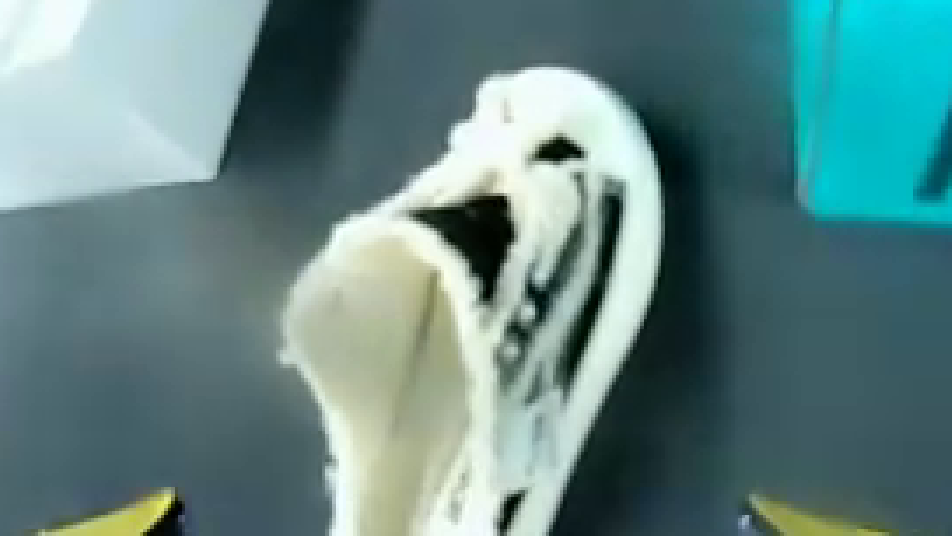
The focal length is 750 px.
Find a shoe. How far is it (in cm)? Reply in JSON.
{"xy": [467, 334], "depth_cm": 23.3}
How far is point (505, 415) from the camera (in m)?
0.25
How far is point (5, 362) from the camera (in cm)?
45.6
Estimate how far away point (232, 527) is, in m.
0.35
